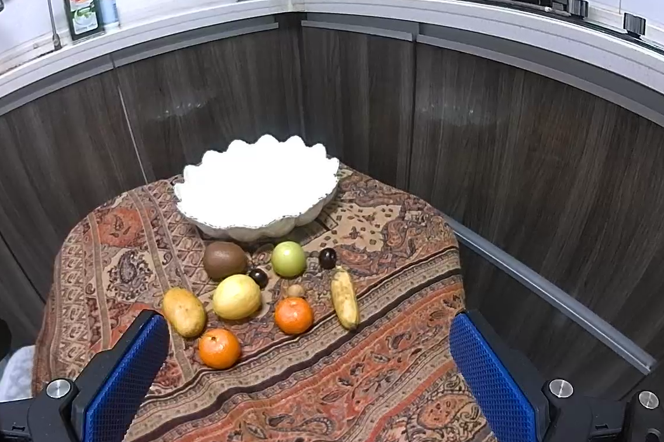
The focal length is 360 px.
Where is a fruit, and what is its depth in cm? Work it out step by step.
Location: (236, 296)
Opposite edges: (212, 298), (261, 298)
Size in the image = 261 - 212 = 49 px
Actual size ≈ 6.1 cm
Depth = focal length · actual size / size in the image = 360 · 6.1 / 49 = 44.8 cm
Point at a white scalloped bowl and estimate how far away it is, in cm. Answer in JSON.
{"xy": [257, 184], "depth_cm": 68.6}
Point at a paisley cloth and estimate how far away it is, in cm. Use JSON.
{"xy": [332, 402], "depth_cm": 34.6}
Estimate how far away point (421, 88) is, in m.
0.583
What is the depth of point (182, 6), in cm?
110.3
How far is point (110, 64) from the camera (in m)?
0.625
